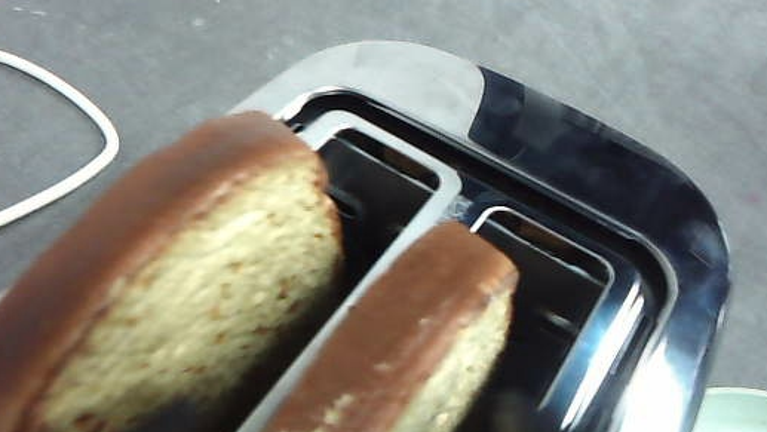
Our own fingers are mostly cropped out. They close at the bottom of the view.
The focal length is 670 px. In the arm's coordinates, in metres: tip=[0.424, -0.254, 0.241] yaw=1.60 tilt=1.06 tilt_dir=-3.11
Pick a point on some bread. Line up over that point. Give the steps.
Bread: at (384, 414)
Spot straight below the gripper: (354, 412)
Offset right in the picture ~ 0.005 m
Offset up in the picture ~ -0.007 m
Picture right, in the arm's axes = (cos(yaw), sin(yaw)) = (cos(1.60), sin(1.60)) = (-0.029, 1.000)
Picture up, in the arm's axes = (-sin(yaw), cos(yaw)) = (-1.000, -0.029)
Move = offset right * picture right + offset up * picture up = 0.005 * (-0.029, 1.000) + (-0.007) * (-1.000, -0.029) = (0.007, 0.005) m
Goal = tip + move = (0.424, -0.254) + (0.007, 0.005) = (0.431, -0.249) m
Distance to move = sqrt(0.007**2 + 0.005**2) = 0.009 m
Lined up before the move (within 0.02 m)? 0.009 < 0.02, so yes
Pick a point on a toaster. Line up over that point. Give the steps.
Toaster: at (606, 190)
Spot straight below the gripper: (354, 412)
Offset right in the picture ~ 0.075 m
Offset up in the picture ~ 0.085 m
Picture right, in the arm's axes = (cos(yaw), sin(yaw)) = (cos(1.60), sin(1.60)) = (-0.029, 1.000)
Picture up, in the arm's axes = (-sin(yaw), cos(yaw)) = (-1.000, -0.029)
Move = offset right * picture right + offset up * picture up = 0.075 * (-0.029, 1.000) + 0.085 * (-1.000, -0.029) = (-0.087, 0.073) m
Goal = tip + move = (0.424, -0.254) + (-0.087, 0.073) = (0.337, -0.181) m
Distance to move = sqrt((-0.087)**2 + 0.073**2) = 0.114 m
Lined up before the move (within 0.02 m)? 0.114 >= 0.02, so no
